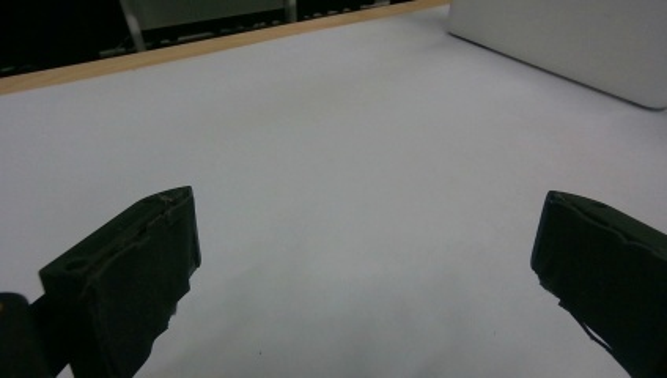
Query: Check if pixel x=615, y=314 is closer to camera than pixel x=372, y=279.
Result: yep
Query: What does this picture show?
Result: Two dark gripper fingers are held open over a mostly empty white surface, with a smooth grey object at the upper right and a light wooden edge along the far side.
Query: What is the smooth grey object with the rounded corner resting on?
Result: The white surface
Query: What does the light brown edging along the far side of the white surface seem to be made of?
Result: Wood
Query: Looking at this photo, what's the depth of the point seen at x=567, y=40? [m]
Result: around 0.349 m
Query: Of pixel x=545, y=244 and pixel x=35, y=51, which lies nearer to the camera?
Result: pixel x=545, y=244
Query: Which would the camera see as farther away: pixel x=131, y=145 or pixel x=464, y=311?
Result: pixel x=131, y=145
